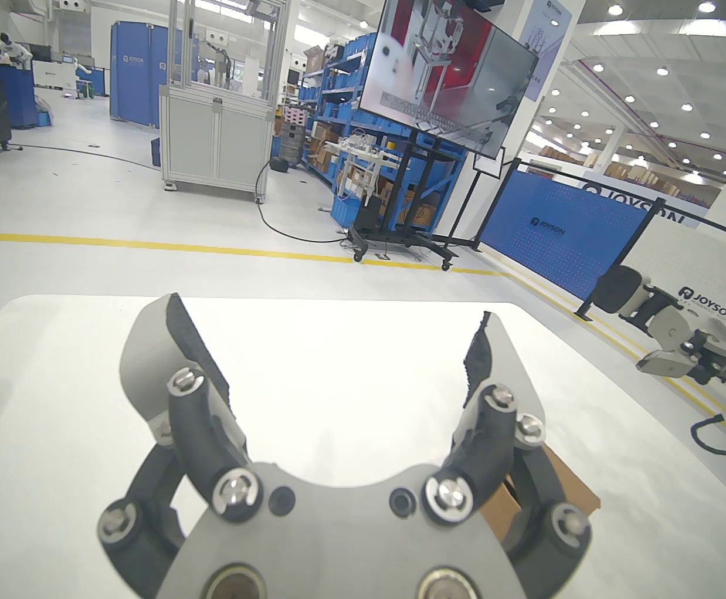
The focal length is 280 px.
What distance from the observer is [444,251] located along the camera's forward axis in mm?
2787

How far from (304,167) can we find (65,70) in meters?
4.90

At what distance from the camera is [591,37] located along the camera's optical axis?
3.58 meters

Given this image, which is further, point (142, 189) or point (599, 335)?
point (599, 335)

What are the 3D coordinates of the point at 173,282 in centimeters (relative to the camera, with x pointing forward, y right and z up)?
(139.3, -99.1, 9.0)

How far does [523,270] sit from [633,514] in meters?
3.70

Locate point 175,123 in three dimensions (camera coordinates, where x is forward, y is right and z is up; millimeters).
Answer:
(2386, -1710, 1611)

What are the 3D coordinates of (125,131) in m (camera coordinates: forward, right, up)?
(3.951, -3.695, 2.636)

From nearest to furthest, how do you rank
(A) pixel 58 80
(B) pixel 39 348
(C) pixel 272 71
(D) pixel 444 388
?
(B) pixel 39 348, (D) pixel 444 388, (C) pixel 272 71, (A) pixel 58 80

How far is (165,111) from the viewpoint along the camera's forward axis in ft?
7.61

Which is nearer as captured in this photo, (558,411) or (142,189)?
(558,411)

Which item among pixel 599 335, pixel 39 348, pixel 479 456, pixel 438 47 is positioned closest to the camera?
pixel 479 456

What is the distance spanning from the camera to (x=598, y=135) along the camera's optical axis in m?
5.28

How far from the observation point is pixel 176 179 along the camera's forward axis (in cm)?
257.4

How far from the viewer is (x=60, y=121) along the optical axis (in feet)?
11.28

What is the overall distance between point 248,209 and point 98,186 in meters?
1.25

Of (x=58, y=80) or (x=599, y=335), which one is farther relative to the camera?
(x=58, y=80)

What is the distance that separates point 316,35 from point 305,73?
1.25m

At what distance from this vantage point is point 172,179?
2.56 m

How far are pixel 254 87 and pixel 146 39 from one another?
289.7 cm

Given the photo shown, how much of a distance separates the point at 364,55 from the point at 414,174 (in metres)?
2.20

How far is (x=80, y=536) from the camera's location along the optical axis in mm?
156

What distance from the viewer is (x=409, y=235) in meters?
2.83
